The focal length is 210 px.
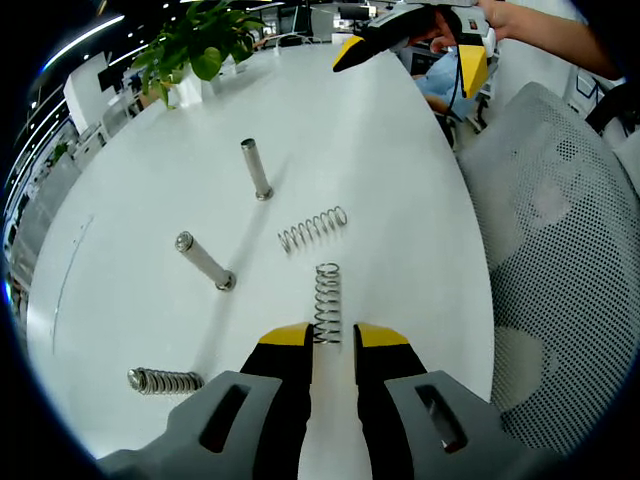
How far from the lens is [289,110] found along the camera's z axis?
0.300 metres

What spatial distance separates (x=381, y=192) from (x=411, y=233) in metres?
0.049

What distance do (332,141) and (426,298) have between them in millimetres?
200

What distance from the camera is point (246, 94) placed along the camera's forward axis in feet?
1.256

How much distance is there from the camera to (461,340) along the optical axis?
112 millimetres

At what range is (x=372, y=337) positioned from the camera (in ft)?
0.296

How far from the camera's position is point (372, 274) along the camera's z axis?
144mm

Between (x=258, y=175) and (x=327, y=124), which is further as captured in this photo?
(x=327, y=124)

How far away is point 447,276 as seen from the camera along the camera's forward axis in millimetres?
140

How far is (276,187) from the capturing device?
19.4cm

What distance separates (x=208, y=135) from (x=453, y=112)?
894 mm

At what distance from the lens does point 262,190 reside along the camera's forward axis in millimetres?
180

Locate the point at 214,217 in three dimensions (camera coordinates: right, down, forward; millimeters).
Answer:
(-106, -16, 177)

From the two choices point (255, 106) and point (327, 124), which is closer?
point (327, 124)

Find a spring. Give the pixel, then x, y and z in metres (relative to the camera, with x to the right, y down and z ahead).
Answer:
(328, 301), at (0.000, 0.044, 0.134)

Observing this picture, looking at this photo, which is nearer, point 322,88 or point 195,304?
point 195,304

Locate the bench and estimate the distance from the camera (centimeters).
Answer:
[400, 180], 19.7 centimeters

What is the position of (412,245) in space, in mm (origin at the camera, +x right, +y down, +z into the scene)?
(66, 8, 156)

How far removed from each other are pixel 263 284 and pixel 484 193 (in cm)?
23.7
